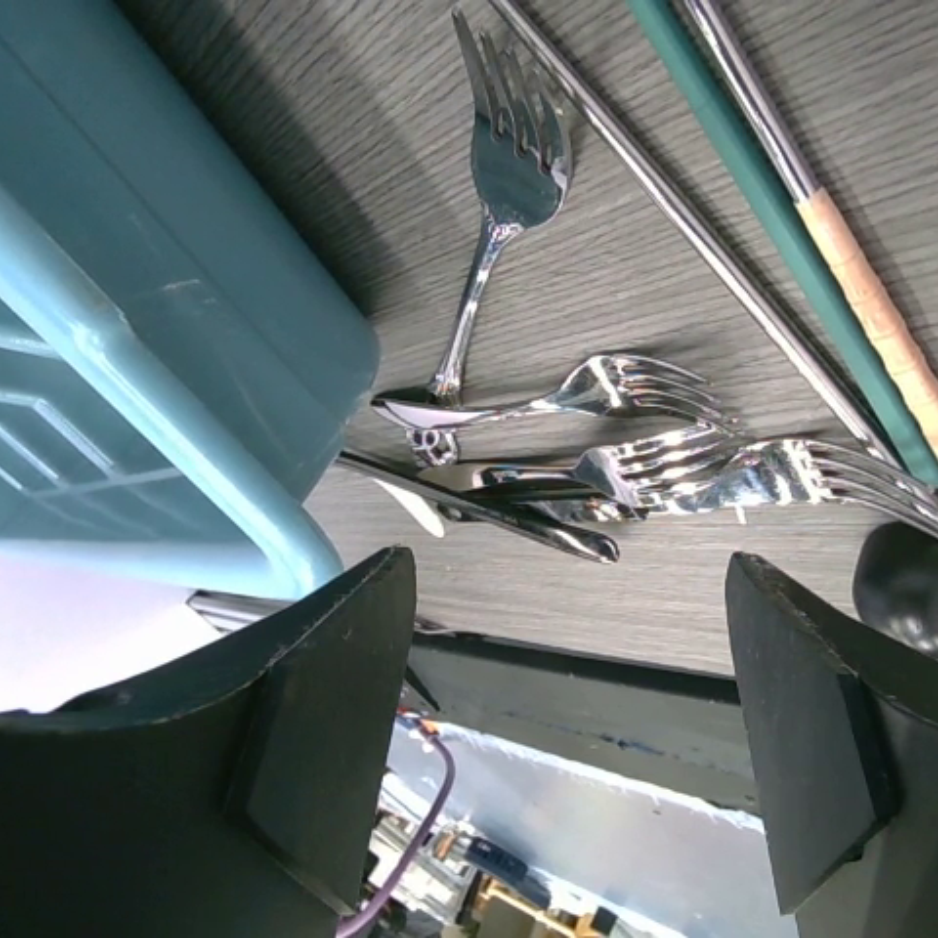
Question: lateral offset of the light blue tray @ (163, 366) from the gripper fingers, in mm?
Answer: left by 85 millimetres

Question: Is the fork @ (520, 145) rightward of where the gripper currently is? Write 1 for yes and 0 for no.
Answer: 0

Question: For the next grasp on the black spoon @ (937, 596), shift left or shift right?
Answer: right

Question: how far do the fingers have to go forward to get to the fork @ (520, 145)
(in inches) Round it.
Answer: 4 inches

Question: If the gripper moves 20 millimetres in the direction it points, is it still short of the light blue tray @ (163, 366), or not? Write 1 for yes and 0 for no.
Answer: 1

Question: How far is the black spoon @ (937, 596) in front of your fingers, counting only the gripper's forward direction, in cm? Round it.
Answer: 2 centimetres

